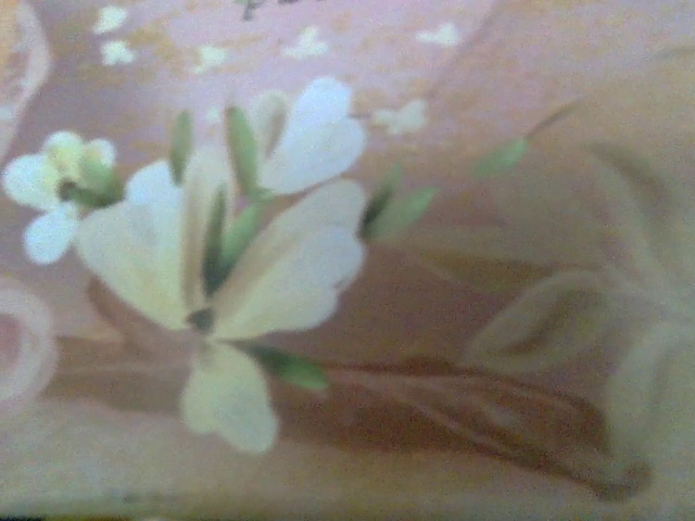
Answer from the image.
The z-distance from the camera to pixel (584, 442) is 3.6 cm.
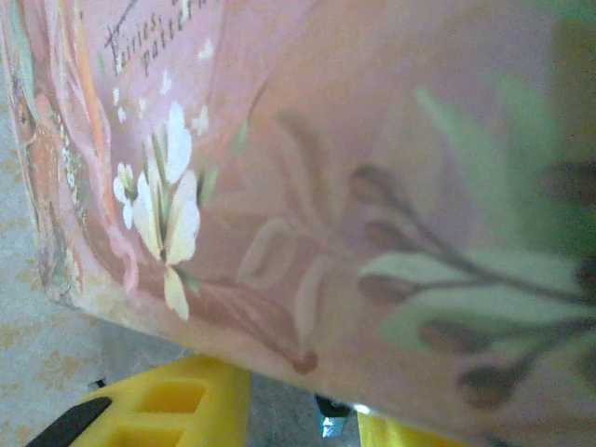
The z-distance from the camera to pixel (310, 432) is 17.6 cm.
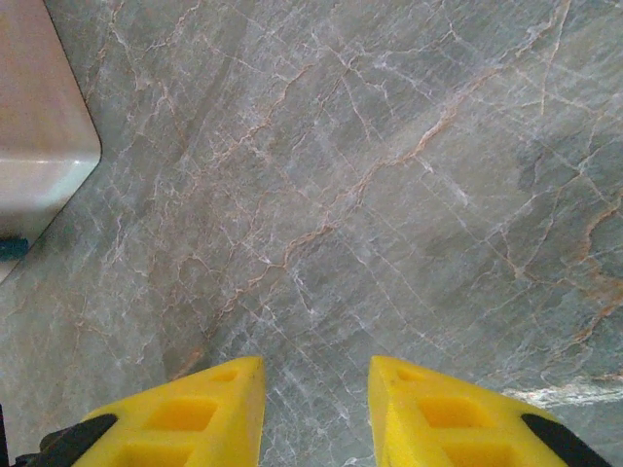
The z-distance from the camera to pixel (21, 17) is 23.0 cm.
